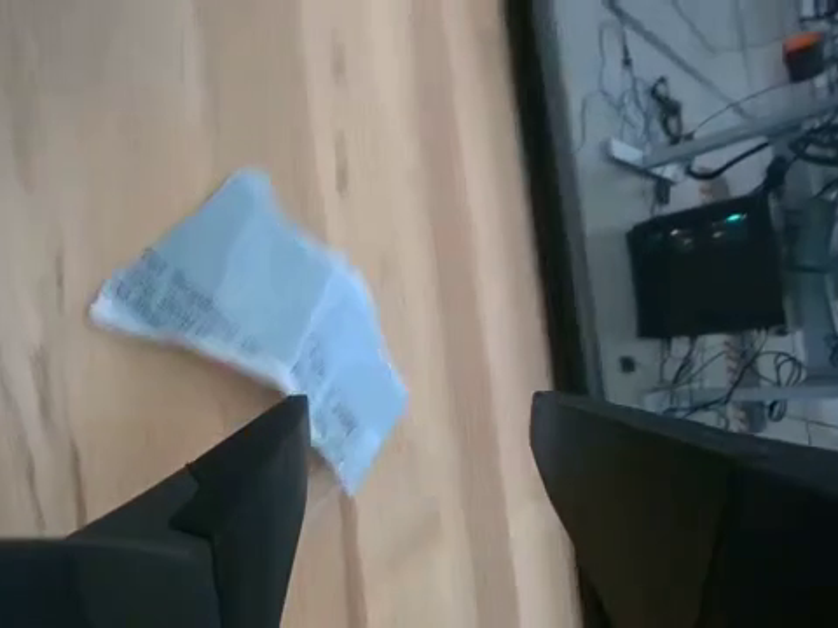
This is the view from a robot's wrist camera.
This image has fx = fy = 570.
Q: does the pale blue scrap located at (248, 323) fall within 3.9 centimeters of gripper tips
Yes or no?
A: no
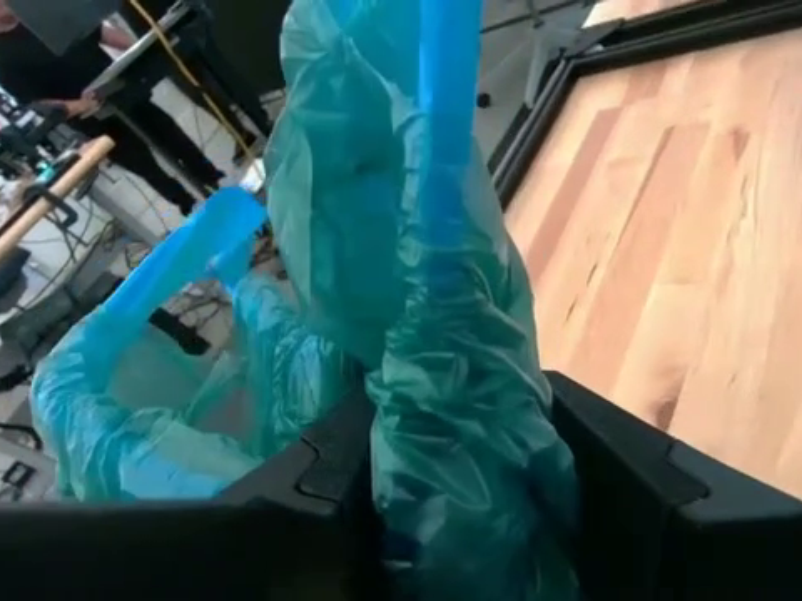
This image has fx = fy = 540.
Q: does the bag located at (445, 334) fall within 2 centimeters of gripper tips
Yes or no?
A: no
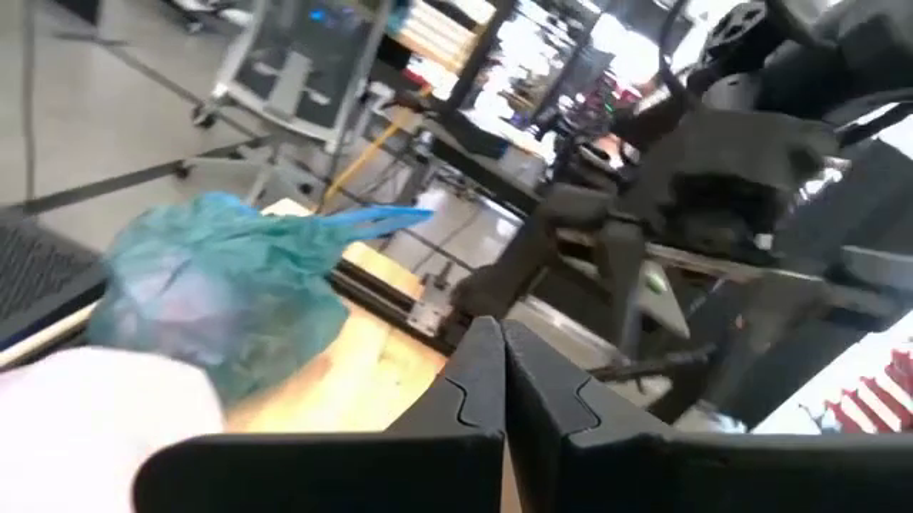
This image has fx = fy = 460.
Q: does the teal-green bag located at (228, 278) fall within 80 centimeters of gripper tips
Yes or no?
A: yes
